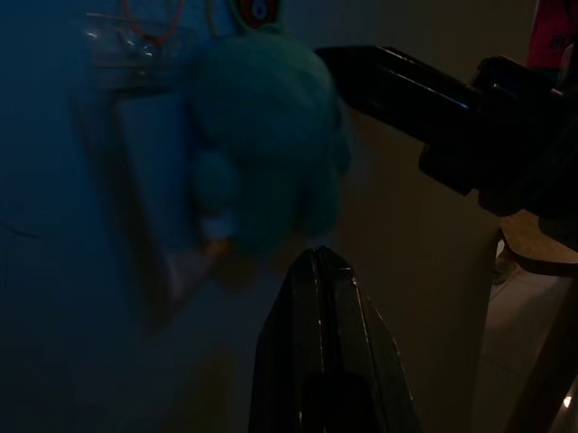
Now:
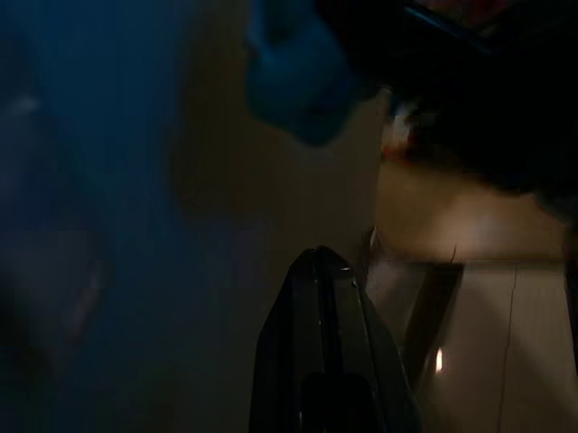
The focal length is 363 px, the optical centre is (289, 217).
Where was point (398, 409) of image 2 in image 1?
on the gripper
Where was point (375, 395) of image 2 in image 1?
on the gripper
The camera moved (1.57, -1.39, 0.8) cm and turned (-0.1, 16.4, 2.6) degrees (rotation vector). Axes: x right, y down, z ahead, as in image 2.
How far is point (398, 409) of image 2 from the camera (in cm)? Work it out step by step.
In image 1: it moves with the camera, so can't triangulate
Depth by eye ≈ 6.1 cm
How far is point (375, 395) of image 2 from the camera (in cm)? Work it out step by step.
In image 1: it moves with the camera, so can't triangulate
Depth by eye ≈ 6.4 cm
